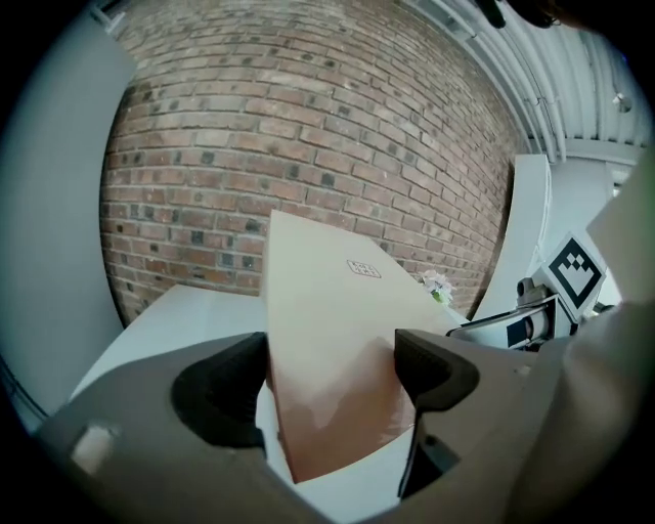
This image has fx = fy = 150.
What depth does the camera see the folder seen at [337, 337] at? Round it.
9 centimeters
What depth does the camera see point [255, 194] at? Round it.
39 centimeters
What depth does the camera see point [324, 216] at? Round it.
46 centimeters
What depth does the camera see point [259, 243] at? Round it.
44 centimeters
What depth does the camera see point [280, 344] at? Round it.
7 centimeters
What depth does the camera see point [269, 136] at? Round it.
35 centimeters
